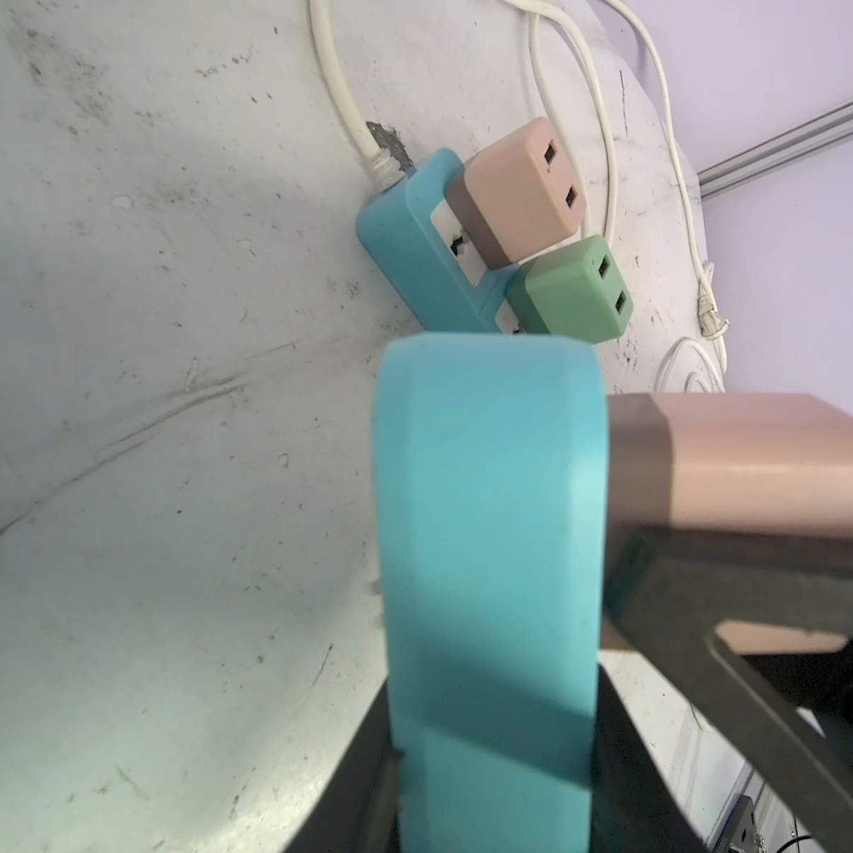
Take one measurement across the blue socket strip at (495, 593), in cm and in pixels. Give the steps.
Actual span: about 3.0 cm
Endpoints: (382, 593), (601, 593)
Span in pixels = 601 - 382 = 219 px
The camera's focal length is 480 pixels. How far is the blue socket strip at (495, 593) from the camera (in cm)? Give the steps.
Depth = focal length * actual span / span in pixels = 480 * 3.0 / 219 = 6.6 cm
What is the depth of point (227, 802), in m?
0.139
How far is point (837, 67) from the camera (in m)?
0.592
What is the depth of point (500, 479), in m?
0.061
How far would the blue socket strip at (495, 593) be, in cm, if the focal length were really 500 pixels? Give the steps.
Depth = focal length * actual span / span in pixels = 500 * 3.0 / 219 = 6.8 cm
